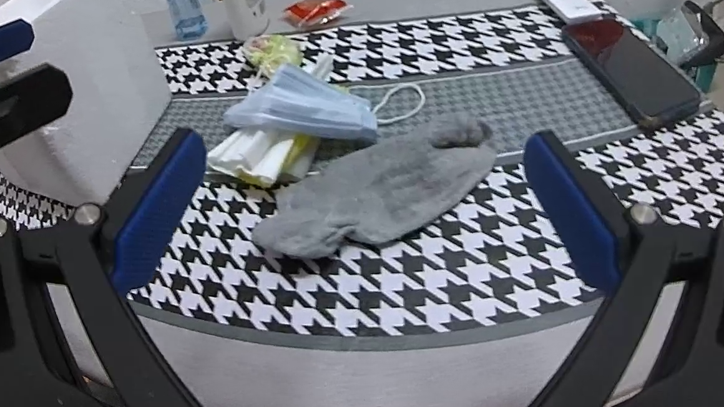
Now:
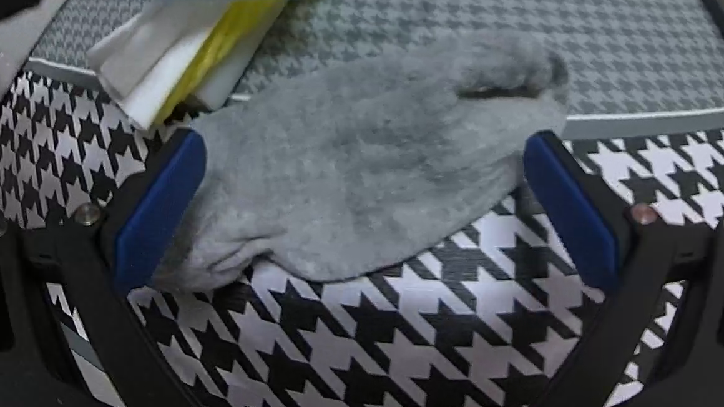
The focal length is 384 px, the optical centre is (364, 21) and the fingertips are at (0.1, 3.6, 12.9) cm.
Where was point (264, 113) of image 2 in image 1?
[334, 174]
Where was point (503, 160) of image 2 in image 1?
[463, 174]
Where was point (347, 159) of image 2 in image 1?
[382, 188]
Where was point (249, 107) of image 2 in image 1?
[324, 173]
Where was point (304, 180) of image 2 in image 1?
[362, 201]
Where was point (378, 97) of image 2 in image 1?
[394, 156]
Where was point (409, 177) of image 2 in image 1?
[416, 188]
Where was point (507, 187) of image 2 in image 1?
[468, 189]
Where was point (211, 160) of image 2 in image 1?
[308, 200]
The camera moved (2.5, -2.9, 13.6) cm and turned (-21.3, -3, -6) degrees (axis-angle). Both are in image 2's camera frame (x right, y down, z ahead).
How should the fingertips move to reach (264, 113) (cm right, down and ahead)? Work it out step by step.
In image 1: (334, 174)
Lens distortion: too large to triangulate
Estimated depth ≈ 14.0 cm
Right of the camera ≈ -3.8 cm
Down from the camera ≈ 3.5 cm
From the fingertips = (right, down, depth) - fingertips = (-3.8, 3.5, 14.0) - (0.1, 3.6, 12.9) = (-3.9, -0.1, 1.1) cm
Between the fingers? maybe
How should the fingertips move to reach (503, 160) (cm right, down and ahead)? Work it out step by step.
In image 1: (463, 174)
Lens distortion: too large to triangulate
Estimated depth ≈ 11.5 cm
Right of the camera ≈ 4.6 cm
Down from the camera ≈ 4.6 cm
From the fingertips = (right, down, depth) - fingertips = (4.6, 4.6, 11.5) - (0.1, 3.6, 12.9) = (4.5, 1.0, -1.4) cm
Between the fingers? maybe
